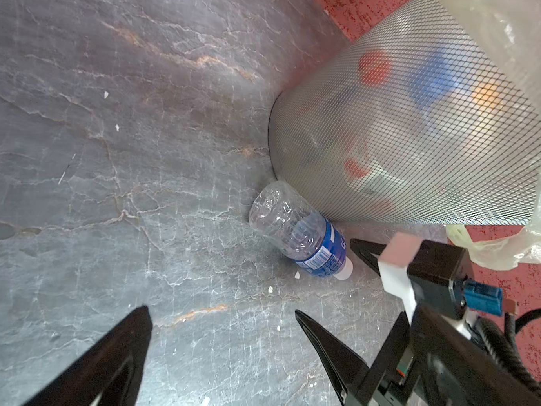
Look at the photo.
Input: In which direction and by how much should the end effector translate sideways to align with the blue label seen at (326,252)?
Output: right 57 mm
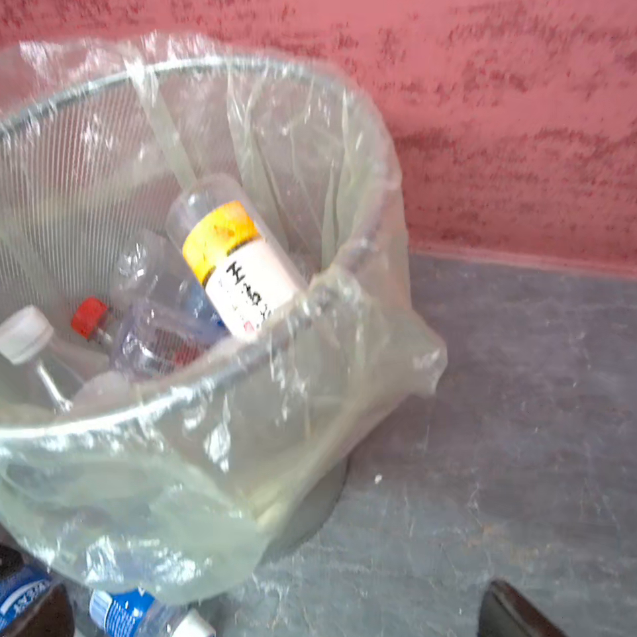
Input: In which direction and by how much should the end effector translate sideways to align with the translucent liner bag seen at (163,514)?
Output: left 40 mm
